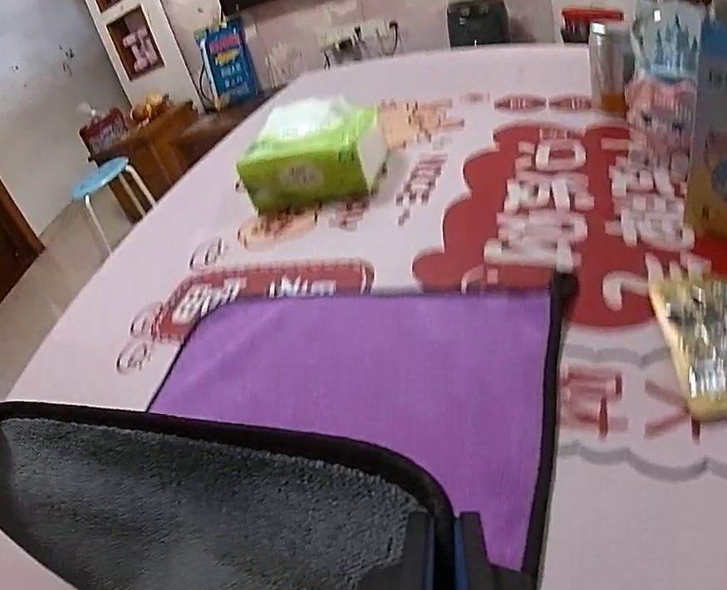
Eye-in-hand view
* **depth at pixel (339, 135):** 49.4 cm
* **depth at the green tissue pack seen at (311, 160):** 49.3 cm
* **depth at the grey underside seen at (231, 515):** 14.5 cm
